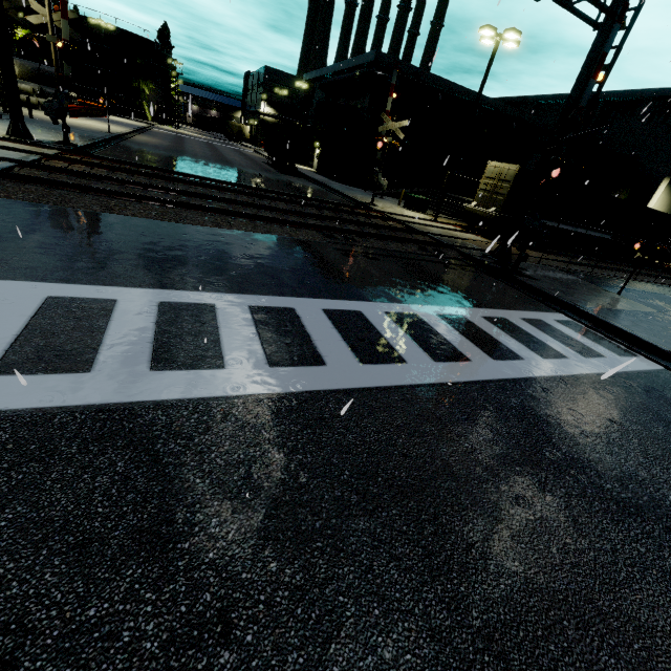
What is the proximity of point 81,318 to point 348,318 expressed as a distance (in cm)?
413

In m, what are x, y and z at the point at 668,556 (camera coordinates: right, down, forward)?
(3.23, 2.14, 3.25)

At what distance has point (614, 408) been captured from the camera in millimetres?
5648

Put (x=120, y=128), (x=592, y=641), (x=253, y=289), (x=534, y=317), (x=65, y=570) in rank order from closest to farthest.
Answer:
(x=65, y=570), (x=592, y=641), (x=253, y=289), (x=534, y=317), (x=120, y=128)

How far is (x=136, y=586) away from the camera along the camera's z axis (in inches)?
83.8

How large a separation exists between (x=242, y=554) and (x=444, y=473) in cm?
213

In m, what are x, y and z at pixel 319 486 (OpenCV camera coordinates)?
(-0.15, 1.38, 3.05)

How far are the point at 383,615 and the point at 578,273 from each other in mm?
20176

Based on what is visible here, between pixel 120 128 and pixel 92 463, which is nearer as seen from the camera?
pixel 92 463

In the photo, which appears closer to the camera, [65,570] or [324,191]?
[65,570]

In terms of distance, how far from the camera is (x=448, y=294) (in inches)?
366

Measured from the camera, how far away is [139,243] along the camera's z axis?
7.36 metres

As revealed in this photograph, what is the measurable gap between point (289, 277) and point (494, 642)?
6693 millimetres

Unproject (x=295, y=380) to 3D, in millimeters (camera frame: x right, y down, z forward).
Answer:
(-524, 579, 4359)

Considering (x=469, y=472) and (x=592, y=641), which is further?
(x=469, y=472)

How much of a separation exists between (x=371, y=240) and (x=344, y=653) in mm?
12189

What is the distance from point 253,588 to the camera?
2258 mm

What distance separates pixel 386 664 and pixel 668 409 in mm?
7010

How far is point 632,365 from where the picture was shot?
765 cm

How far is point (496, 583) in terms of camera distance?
8.71 feet

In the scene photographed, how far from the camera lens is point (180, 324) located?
4.90 metres

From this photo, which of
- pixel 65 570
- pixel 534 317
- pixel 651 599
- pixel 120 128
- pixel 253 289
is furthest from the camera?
pixel 120 128

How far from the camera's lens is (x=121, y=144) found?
22875 mm
